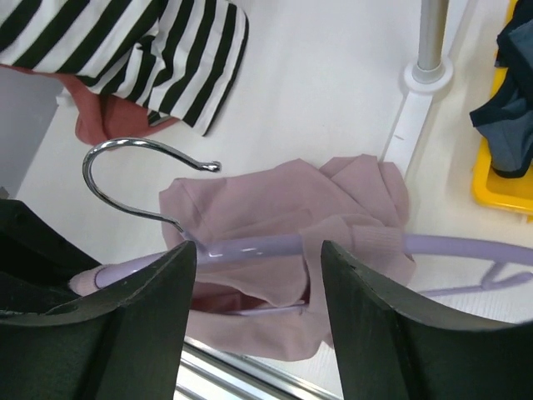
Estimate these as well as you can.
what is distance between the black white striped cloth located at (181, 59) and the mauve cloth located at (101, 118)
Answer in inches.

Roughly 6.8 inches in a straight line.

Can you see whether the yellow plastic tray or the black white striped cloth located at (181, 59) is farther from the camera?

The black white striped cloth is further.

